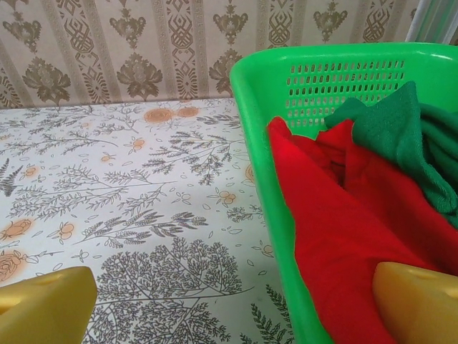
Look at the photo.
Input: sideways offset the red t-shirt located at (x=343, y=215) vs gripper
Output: right: 4.4 centimeters
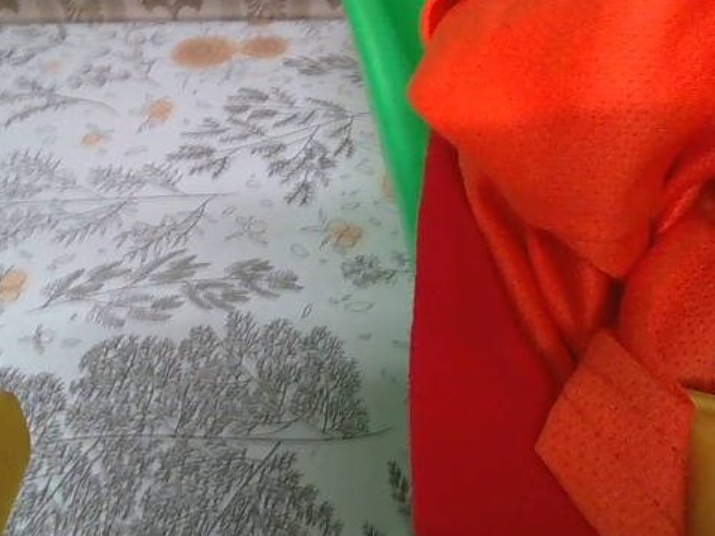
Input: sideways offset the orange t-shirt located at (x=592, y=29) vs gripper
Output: right: 4.6 centimeters
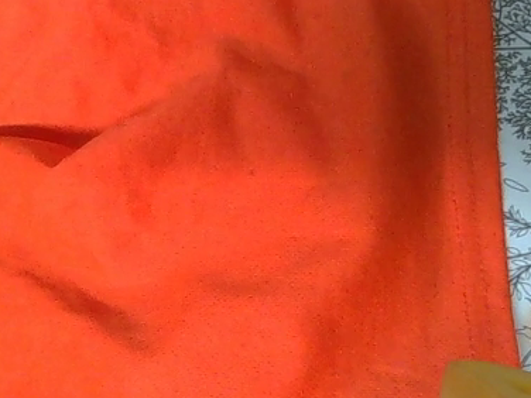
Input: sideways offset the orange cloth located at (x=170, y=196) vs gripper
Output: left: 1.3 centimeters
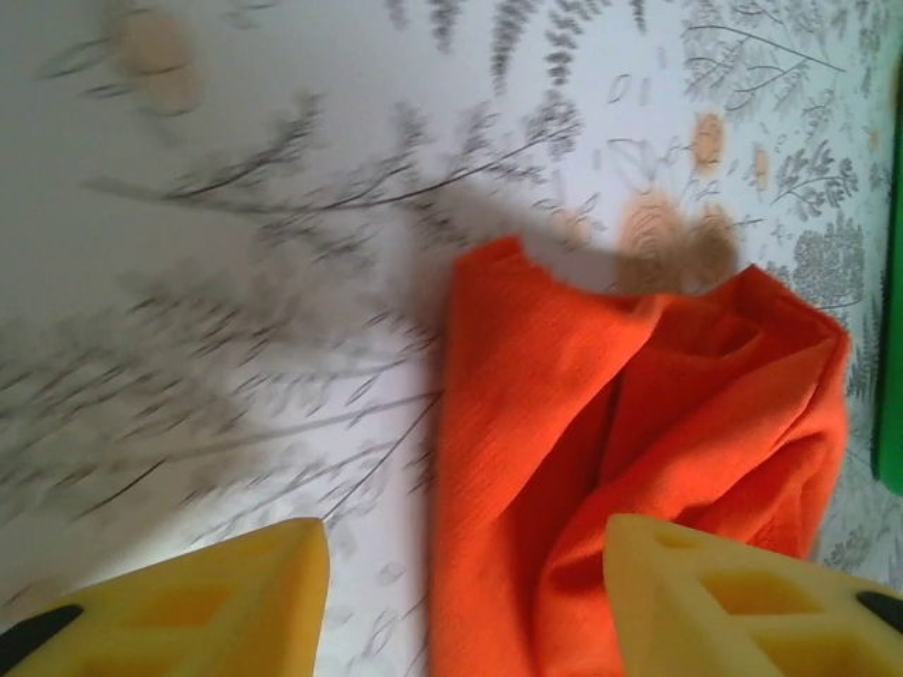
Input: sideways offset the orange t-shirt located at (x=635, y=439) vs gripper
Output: right: 4.9 centimeters
